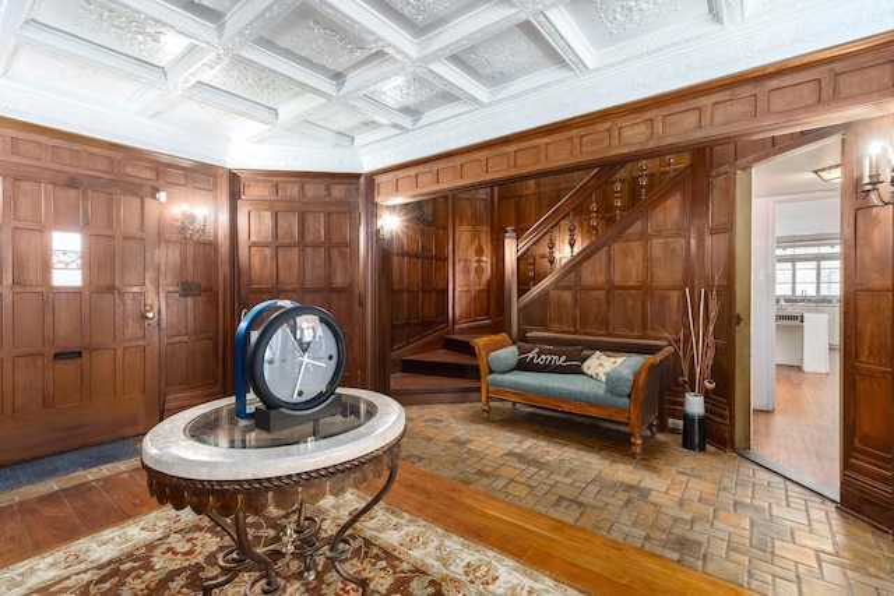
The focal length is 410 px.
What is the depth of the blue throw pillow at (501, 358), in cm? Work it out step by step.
Edges: (487, 358), (518, 358)
Actual span: about 32.7 cm
Apparent span = 518 - 487 = 31 px
Distance = focal length * actual span / apparent span = 410 * 32.7 / 31 = 432.5 cm
